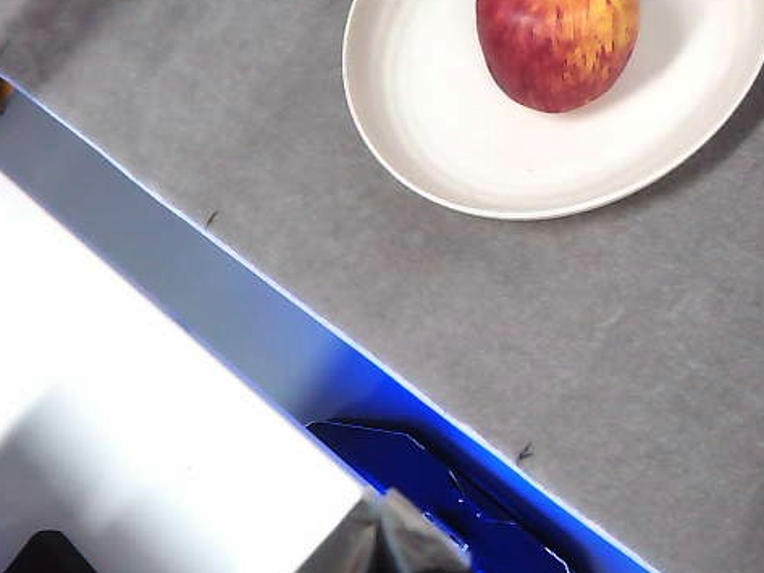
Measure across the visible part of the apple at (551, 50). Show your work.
Physical size ≈ 6.4 cm
Endpoints: (482, 50), (632, 50)
Apparent size = 632 − 482 = 150 px
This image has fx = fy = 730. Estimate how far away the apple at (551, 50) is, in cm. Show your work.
Distance from the camera = focal length × physical size / apparent size = 730 × 6.4 / 150 = 31.1 cm
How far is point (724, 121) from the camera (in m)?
0.332
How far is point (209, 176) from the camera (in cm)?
41.5
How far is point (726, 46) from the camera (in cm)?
33.1
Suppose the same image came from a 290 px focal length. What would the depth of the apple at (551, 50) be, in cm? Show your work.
Distance from the camera = focal length × physical size / apparent size = 290 × 6.4 / 150 = 12.4 cm
